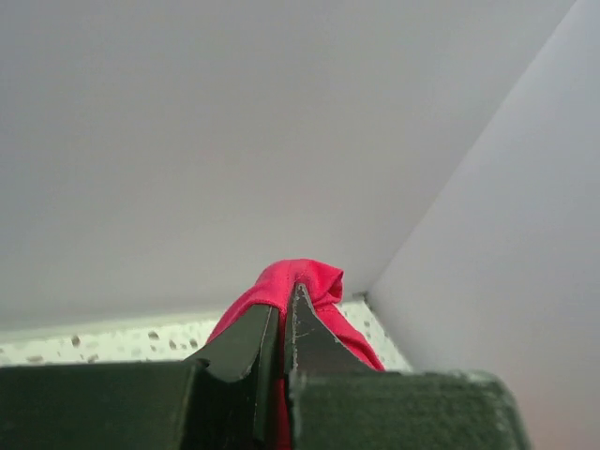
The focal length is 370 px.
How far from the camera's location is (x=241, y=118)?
549 mm

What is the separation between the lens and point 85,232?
0.554m

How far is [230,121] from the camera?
0.544m

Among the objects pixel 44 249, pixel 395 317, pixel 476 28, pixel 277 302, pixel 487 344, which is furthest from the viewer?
pixel 395 317

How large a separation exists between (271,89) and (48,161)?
31.4 cm

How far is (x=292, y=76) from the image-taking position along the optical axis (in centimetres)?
54.4

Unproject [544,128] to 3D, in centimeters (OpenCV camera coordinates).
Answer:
(49.7, -20.7, 75.5)

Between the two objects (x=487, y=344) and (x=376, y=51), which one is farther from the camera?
(x=487, y=344)

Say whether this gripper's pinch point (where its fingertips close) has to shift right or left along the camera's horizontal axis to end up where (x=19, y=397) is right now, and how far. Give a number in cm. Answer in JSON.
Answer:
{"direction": "left", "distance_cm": 1.7}

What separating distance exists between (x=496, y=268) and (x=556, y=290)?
12.4 cm

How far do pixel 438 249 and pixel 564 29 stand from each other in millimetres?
535

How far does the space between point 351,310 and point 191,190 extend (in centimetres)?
59.3

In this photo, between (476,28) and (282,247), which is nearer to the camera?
(476,28)

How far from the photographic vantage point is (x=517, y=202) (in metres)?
0.791

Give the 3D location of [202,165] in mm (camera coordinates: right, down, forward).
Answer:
(-163, -98, 571)

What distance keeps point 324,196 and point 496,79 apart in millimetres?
436

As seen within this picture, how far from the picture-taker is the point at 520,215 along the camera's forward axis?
78.5 cm

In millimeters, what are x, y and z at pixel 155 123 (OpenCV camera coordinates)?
(-205, -142, 494)

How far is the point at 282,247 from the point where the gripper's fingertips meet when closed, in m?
0.652

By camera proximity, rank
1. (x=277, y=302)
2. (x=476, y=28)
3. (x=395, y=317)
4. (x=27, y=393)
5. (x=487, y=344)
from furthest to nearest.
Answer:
(x=395, y=317), (x=487, y=344), (x=476, y=28), (x=277, y=302), (x=27, y=393)

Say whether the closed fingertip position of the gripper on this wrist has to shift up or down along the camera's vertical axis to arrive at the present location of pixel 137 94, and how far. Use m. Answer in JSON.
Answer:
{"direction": "up", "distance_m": 0.194}

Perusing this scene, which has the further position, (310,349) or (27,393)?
(310,349)

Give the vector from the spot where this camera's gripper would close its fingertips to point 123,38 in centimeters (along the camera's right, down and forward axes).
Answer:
(-20.2, -24.2, 26.8)

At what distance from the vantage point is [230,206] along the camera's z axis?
25.67 inches

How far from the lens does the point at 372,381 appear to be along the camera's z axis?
33 mm

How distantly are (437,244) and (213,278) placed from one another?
0.566 meters

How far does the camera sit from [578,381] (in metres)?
0.689
